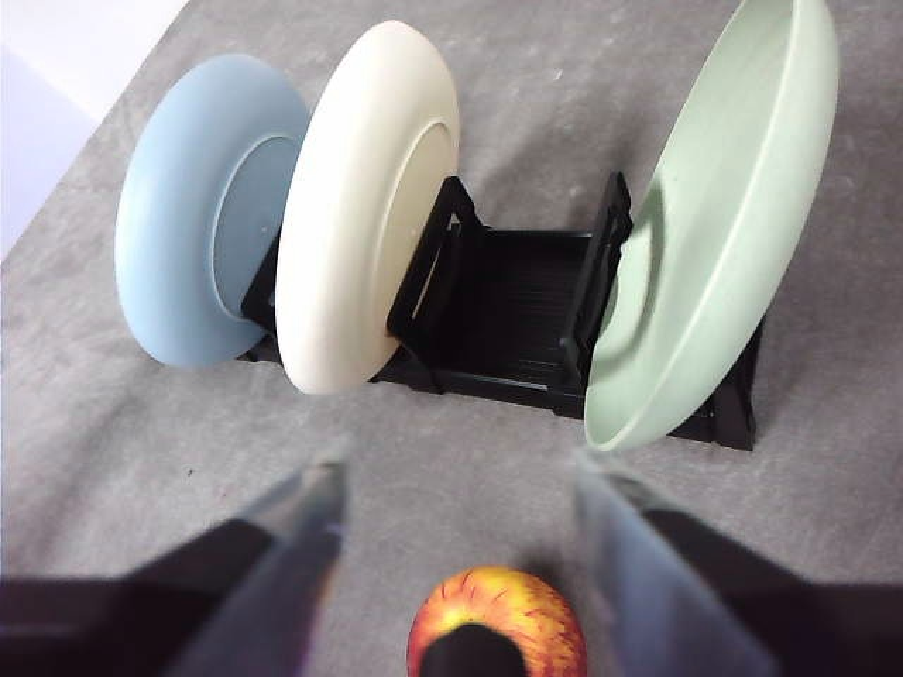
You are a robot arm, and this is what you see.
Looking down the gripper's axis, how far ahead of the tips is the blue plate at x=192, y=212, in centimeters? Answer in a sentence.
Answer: Only counting the approach direction, the blue plate at x=192, y=212 is forward of the fingertip plane by 21.4 cm.
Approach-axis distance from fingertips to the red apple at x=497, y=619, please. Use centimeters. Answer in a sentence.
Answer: Looking down the gripper's axis, the fingertips are behind the red apple at x=497, y=619 by 8.1 cm.
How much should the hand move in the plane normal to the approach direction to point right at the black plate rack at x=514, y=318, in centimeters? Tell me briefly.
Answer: Shift 3.3 cm to the right and 6.0 cm down.
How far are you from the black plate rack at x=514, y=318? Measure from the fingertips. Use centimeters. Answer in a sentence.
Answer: The black plate rack at x=514, y=318 lies roughly 26.6 cm from the fingertips.
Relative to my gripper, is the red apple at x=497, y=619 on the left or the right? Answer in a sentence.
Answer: To reach the red apple at x=497, y=619, the hand has to go right.
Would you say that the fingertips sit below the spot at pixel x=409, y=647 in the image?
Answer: No.
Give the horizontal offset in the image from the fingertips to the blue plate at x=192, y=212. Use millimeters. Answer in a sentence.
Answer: With respect to the gripper tips, the lateral displacement of the blue plate at x=192, y=212 is 138 mm to the left.
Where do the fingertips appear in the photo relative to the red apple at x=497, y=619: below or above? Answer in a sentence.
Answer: The fingertips appear above the red apple at x=497, y=619 in the photo.
